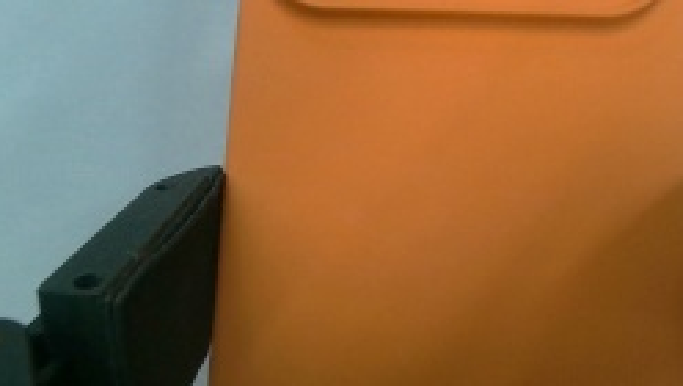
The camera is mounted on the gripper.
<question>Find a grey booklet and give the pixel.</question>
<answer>grey booklet not visible</answer>
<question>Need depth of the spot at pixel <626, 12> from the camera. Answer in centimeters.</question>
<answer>about 8.3 centimetres</answer>
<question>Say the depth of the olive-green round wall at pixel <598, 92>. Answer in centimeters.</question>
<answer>not in the image</answer>
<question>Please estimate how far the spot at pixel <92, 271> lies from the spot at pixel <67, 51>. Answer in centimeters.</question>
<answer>about 9.4 centimetres</answer>
